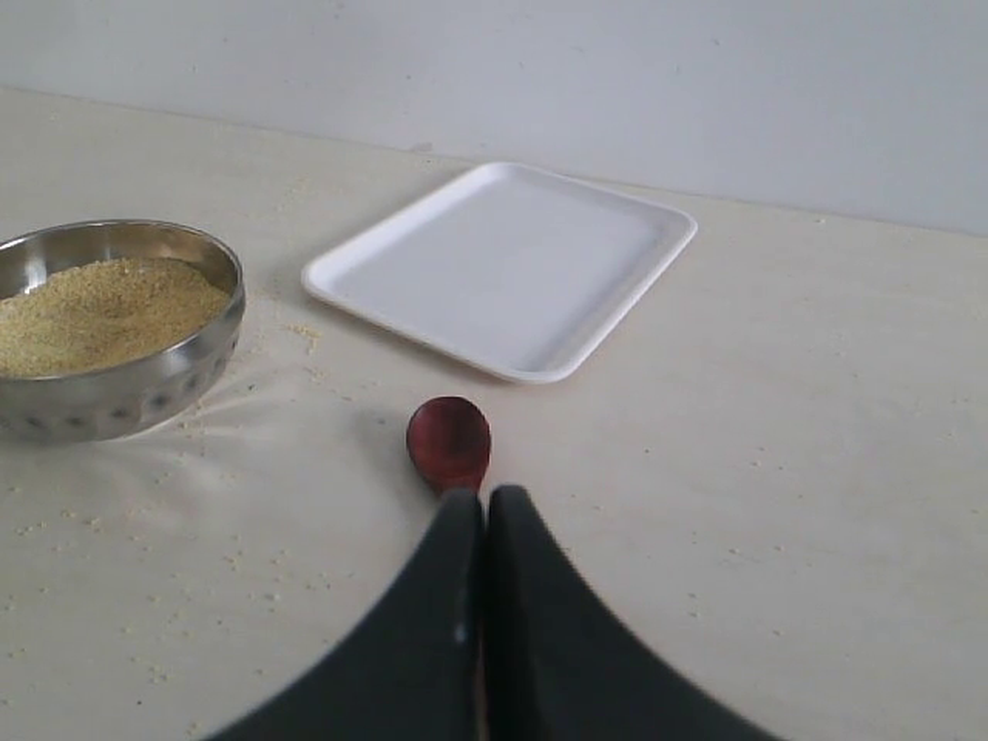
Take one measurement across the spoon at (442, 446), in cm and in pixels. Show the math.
Actual span ≈ 4.1 cm
Edges: (406, 446), (490, 446)
Apparent span = 490 - 406 = 84 px
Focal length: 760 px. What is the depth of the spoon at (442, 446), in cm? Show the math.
Depth = focal length × actual span / apparent span = 760 × 4.1 / 84 = 37.1 cm
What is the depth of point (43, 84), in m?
0.767
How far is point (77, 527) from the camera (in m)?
0.332
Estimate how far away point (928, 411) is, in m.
0.437
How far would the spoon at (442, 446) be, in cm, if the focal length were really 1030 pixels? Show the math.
Depth = focal length × actual span / apparent span = 1030 × 4.1 / 84 = 50.3 cm
